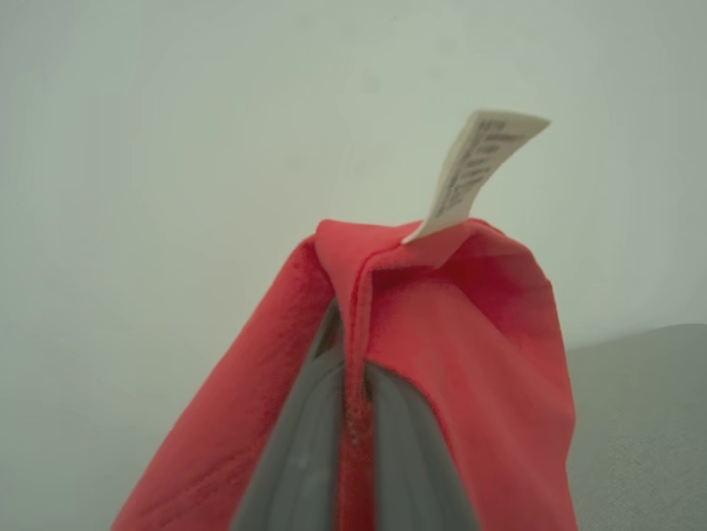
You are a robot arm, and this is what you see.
depth from camera for the spot at <675, 247>
Use cm. A rough figure will do. Reply in plain English. Answer: The range from the camera to the spot at <675, 247> is 68 cm.
Which sits in front relative to the camera, the spot at <236, 63> or the spot at <567, 248>? Reply in plain English. Answer: Of the two, the spot at <236, 63> and the spot at <567, 248>, the one nearest the camera is the spot at <236, 63>.
How far is it from the spot at <236, 63> over to the spot at <590, 40> in cm? A rough figure will do. Reply in plain English. Answer: Between the spot at <236, 63> and the spot at <590, 40>, the distance is 51 cm.
Let me know the depth of the spot at <219, 214>. Use cm. A rough figure will do. Reply in plain English. Answer: The z-distance from the camera to the spot at <219, 214> is 48 cm.
